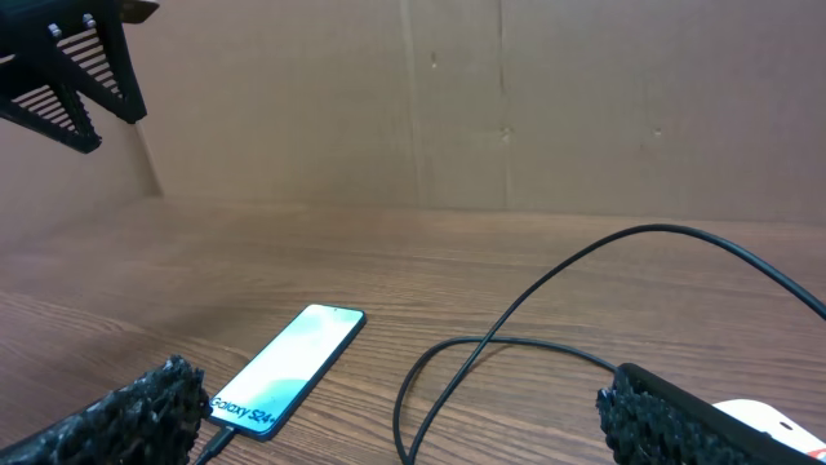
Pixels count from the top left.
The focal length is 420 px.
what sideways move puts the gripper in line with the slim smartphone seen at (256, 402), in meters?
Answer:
Left by 0.127 m
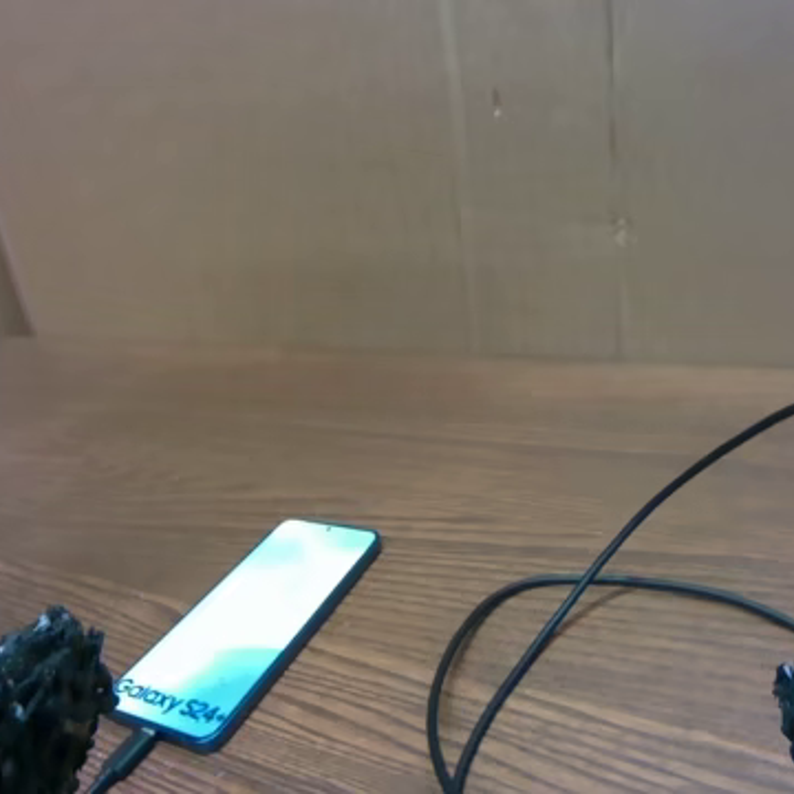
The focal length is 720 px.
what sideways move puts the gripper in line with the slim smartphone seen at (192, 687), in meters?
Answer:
Left by 0.127 m
